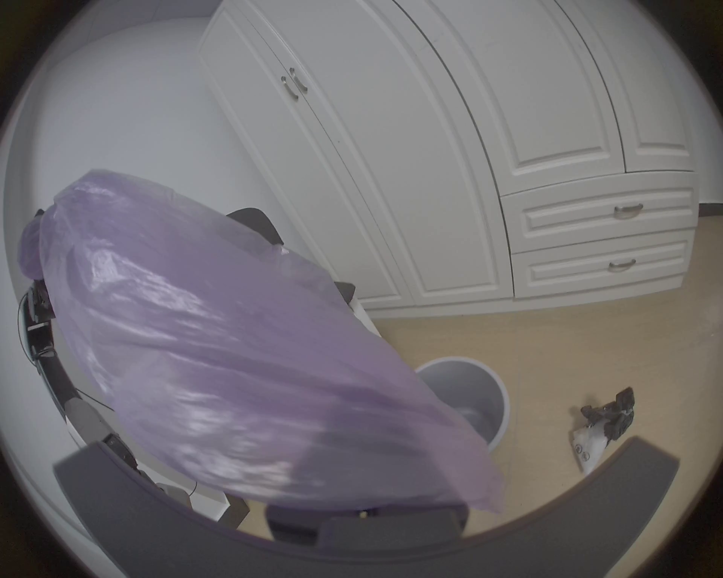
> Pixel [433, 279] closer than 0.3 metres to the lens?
No.
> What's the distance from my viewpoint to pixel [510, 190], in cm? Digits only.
40.7
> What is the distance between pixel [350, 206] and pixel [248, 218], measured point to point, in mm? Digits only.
376
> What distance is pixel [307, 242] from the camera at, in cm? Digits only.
90.2
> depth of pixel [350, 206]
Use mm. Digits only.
677
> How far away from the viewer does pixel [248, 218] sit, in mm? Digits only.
621
